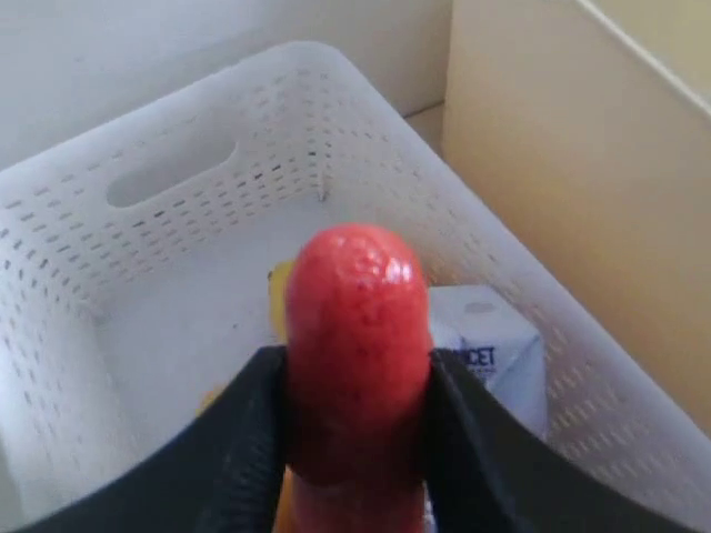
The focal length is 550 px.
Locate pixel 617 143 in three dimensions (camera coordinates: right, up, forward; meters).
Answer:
(0.072, 0.027, 0.150)

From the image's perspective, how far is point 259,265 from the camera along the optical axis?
9.97 inches

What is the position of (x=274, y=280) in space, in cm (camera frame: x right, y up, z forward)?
(-3.1, -1.5, 21.3)

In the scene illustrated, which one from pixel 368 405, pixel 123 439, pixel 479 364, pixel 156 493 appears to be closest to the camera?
pixel 156 493

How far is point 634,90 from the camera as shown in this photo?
13.6 cm

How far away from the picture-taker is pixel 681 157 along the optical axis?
0.434ft

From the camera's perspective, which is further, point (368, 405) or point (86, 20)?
point (86, 20)

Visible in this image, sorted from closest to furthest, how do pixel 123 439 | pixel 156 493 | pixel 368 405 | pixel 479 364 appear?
pixel 156 493, pixel 368 405, pixel 479 364, pixel 123 439

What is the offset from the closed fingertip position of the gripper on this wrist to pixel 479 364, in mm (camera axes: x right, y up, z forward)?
(30, 1, 17)

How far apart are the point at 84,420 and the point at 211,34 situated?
0.141 meters

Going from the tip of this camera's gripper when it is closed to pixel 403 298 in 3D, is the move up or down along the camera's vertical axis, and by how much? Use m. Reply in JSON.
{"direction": "up", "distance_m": 0.022}

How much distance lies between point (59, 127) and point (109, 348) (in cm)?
9.3

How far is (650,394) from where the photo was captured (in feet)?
0.458

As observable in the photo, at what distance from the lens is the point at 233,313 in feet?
0.796

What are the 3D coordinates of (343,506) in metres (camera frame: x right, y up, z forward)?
(-0.002, -0.045, 0.094)

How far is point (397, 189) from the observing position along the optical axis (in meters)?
0.200

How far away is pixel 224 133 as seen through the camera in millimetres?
215

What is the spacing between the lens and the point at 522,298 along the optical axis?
0.162 m

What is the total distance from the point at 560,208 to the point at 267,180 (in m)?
0.128

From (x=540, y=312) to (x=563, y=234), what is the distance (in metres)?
0.048

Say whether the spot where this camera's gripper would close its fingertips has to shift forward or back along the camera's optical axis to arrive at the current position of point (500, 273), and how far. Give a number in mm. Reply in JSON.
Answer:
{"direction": "forward", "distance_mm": 47}

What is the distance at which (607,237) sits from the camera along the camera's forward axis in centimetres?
17.3

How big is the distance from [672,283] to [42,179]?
19.7cm

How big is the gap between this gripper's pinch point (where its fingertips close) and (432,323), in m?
0.033

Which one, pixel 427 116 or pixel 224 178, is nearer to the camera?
pixel 224 178

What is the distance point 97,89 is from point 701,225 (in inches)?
7.74

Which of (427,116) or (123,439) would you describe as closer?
(123,439)
